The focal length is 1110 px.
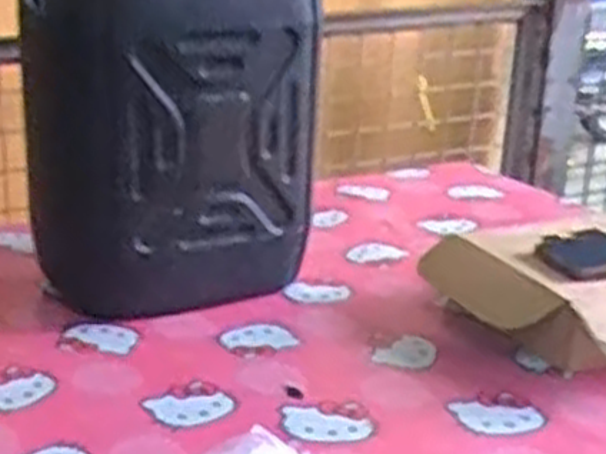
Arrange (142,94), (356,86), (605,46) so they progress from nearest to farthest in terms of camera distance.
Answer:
(142,94) → (356,86) → (605,46)

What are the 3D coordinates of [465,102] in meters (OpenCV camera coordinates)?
(0.266, -0.205, 1.858)

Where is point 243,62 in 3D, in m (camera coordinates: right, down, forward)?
(-0.060, -0.167, 1.128)

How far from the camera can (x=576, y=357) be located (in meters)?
1.080

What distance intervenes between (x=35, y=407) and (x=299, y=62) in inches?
17.98

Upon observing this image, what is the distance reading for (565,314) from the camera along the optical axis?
1.082 m

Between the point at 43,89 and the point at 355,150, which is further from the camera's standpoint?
the point at 355,150

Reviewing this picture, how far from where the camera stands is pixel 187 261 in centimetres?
117.4

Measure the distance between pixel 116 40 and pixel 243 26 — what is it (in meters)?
0.132

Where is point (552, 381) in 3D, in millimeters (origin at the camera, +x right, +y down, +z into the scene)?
(241, 151, 1087)

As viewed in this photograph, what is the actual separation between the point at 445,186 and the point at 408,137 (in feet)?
0.570

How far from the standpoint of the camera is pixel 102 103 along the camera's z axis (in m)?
1.115

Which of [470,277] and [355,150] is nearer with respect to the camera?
[470,277]

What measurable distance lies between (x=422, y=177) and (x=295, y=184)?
0.559 metres

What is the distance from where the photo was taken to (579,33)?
1904mm

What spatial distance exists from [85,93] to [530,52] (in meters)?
0.963

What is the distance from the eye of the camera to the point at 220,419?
3.212 ft

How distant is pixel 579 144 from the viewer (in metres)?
2.028

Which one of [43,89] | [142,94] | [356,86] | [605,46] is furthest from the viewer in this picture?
[605,46]

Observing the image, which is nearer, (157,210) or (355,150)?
(157,210)

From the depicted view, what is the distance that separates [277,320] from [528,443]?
0.324 meters

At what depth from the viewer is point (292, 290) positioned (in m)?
1.260

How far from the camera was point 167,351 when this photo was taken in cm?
108.6
